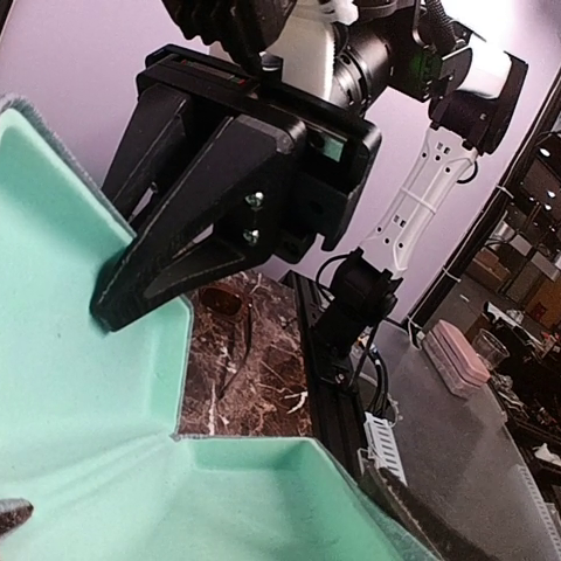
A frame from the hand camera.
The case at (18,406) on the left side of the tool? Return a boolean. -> True
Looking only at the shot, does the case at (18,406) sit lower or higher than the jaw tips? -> Higher
